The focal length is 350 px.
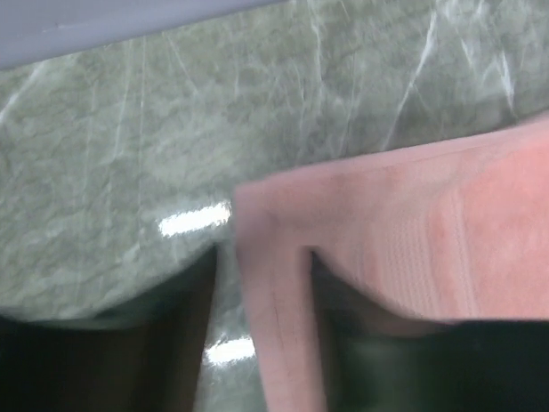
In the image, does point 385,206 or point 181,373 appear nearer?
point 181,373

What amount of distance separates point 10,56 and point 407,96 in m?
0.229

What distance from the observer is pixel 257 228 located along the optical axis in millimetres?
202

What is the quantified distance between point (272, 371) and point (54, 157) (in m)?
0.183

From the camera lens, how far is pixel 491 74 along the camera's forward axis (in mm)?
202

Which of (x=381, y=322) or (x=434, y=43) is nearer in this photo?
(x=381, y=322)

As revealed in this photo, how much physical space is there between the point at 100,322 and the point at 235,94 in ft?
0.535

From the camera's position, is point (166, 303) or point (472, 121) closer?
point (166, 303)

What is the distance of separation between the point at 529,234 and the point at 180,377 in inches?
7.97

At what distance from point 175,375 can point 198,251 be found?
0.438 feet

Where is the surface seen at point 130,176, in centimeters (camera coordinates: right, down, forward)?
(-8.5, -1.7, 20.5)

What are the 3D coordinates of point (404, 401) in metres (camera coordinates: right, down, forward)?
(0.014, 0.021, 0.037)

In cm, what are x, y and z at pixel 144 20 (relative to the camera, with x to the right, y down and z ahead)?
(-7.4, -10.5, 19.8)

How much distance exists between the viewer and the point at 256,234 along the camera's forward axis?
0.202 metres

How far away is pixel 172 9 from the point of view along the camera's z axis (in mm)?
197

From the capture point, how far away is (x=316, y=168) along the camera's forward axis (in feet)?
0.669

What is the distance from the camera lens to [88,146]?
0.204 metres

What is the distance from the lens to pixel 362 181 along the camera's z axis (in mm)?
196

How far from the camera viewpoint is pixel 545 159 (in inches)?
7.61

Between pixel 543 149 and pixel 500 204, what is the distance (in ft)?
0.130

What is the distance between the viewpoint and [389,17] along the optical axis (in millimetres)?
200
